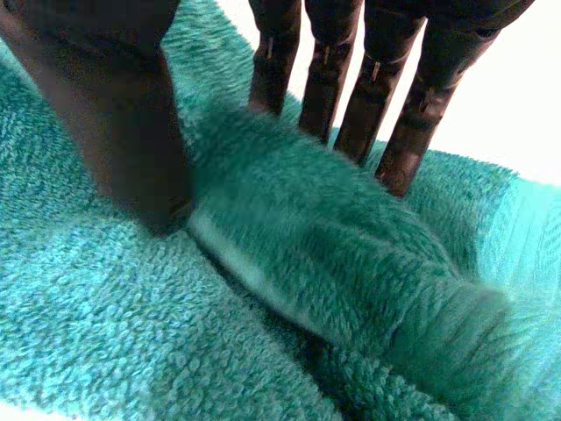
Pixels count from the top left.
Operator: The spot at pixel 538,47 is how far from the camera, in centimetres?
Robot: 45.0 cm.
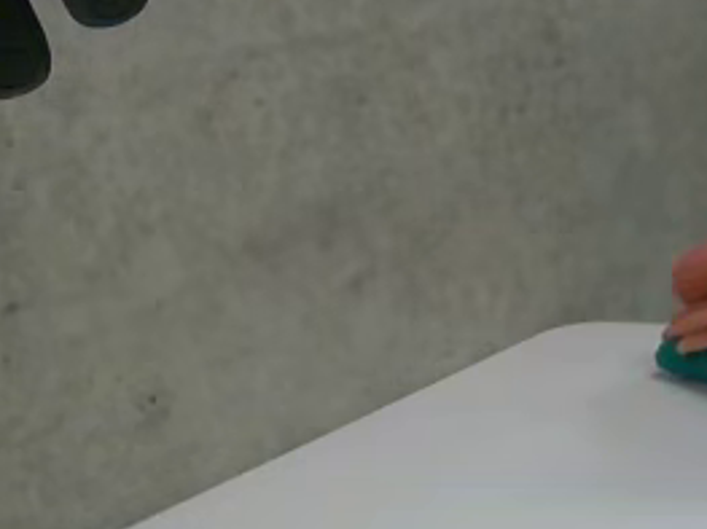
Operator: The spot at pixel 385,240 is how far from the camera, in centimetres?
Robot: 88.2 cm.
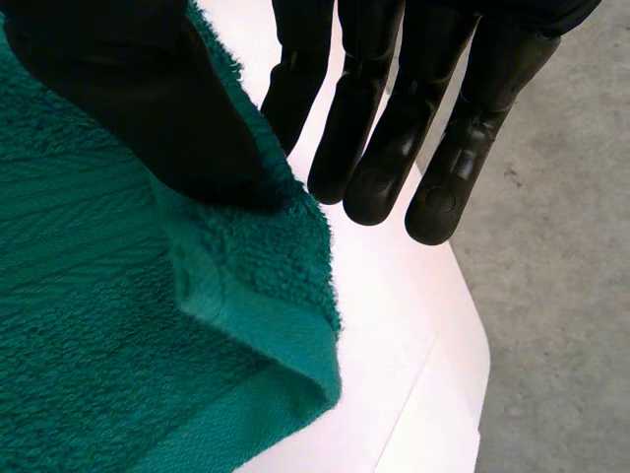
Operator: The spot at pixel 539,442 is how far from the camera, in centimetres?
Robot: 57.1 cm.
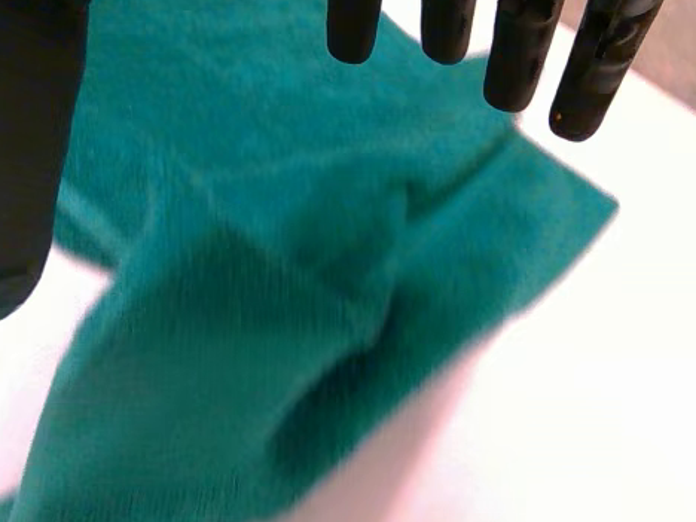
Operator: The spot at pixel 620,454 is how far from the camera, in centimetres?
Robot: 26.3 cm.
